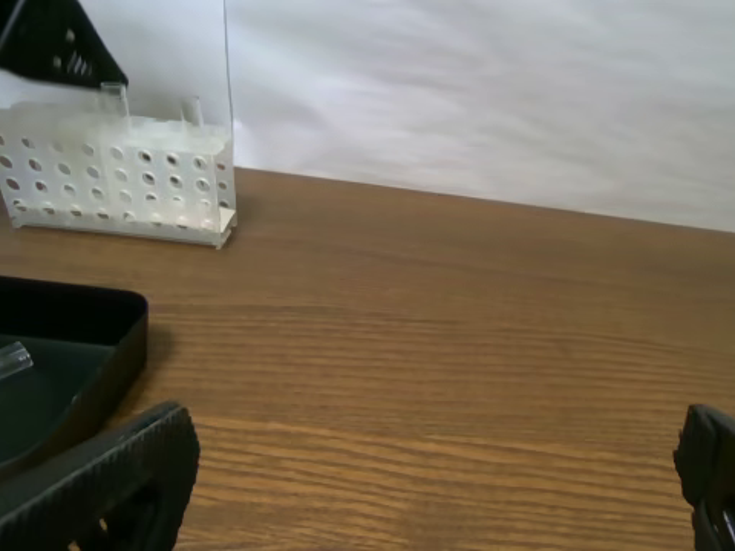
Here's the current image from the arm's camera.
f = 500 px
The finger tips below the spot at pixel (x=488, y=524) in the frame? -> No.
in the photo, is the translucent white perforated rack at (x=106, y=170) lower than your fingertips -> No.
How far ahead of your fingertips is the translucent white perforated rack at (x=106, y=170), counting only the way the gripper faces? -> Approximately 30.5 centimeters.
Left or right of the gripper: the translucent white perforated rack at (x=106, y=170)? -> Left, as far as I can tell.
